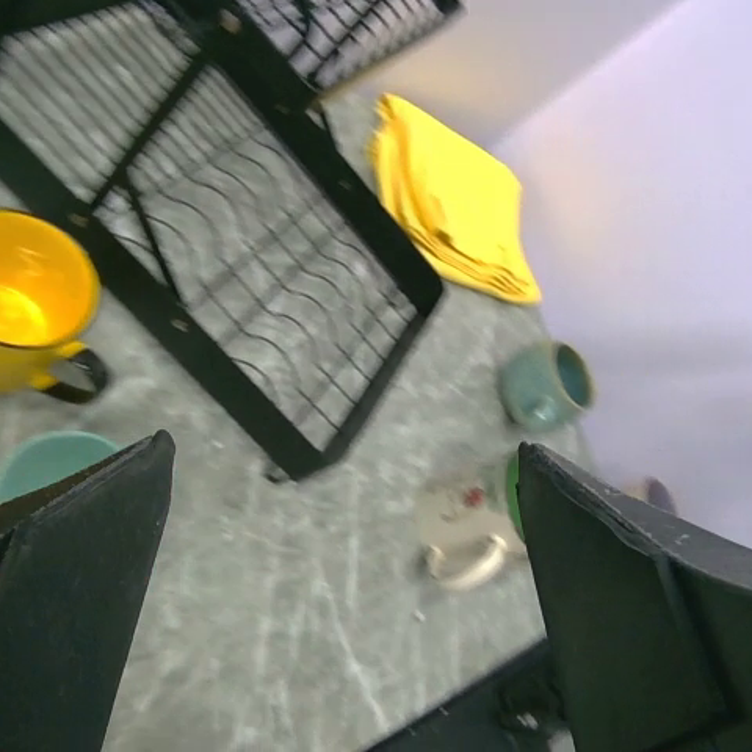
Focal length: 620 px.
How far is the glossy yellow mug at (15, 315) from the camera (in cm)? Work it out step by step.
Physical span ≈ 10.7 cm
Opposite edges: (7, 390), (26, 214)
Apparent span = √((26 − 7)² + (390 − 214)²) = 177 px
Distance = focal length × physical span / apparent span = 620 × 10.7 / 177 = 37.5 cm
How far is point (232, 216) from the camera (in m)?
0.574
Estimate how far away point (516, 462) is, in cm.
53.5
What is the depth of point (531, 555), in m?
0.134
